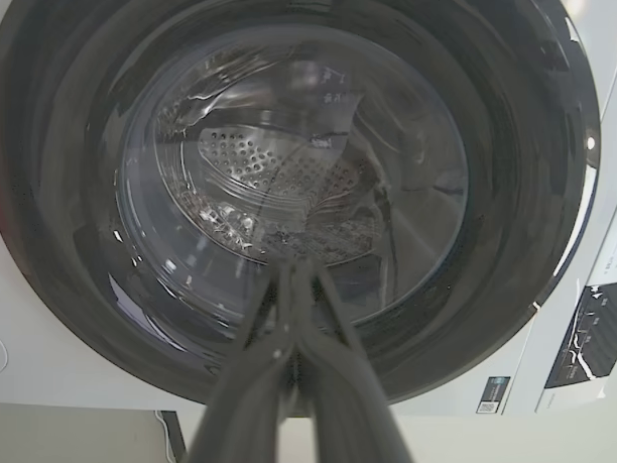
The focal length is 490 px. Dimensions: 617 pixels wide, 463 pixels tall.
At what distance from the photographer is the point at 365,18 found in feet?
1.169

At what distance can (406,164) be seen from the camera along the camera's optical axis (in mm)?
441

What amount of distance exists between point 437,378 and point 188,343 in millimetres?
259

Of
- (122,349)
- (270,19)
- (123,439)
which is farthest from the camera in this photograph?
(123,439)

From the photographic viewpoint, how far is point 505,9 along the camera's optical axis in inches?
13.06

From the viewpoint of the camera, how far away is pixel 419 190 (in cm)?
44.7

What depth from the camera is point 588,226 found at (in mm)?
469

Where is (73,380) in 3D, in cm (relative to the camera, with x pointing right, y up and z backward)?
(-29.2, -18.5, -60.5)

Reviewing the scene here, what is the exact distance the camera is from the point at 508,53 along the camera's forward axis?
343mm

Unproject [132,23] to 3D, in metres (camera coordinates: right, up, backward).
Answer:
(-0.128, 0.152, -0.358)

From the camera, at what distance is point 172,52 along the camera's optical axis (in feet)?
1.273

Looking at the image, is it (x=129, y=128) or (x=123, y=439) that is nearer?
(x=129, y=128)

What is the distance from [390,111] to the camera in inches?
16.34

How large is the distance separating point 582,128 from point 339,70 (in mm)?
192

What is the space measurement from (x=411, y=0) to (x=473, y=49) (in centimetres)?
5.5

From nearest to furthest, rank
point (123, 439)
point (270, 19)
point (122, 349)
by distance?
point (270, 19)
point (122, 349)
point (123, 439)

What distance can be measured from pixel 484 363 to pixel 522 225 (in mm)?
218

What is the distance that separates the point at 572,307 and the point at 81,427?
0.977 m

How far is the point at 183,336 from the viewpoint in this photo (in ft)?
1.680

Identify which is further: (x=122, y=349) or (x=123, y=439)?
(x=123, y=439)

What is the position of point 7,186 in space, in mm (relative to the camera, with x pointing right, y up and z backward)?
(-256, 39, -414)

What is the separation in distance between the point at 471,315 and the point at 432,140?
0.172 meters
